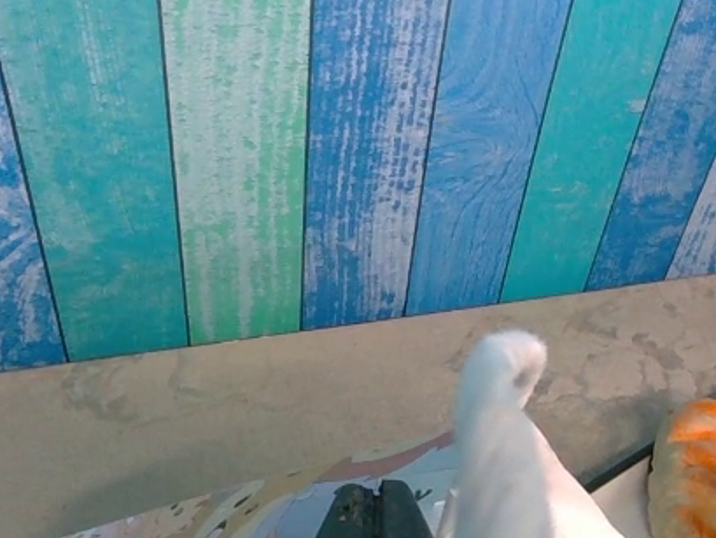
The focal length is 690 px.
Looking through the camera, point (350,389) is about 21 inches away.
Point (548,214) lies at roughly 24 inches from the camera.
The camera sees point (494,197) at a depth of 23 inches.
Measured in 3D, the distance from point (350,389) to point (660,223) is 14 inches.
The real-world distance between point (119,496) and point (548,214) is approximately 16 inches.
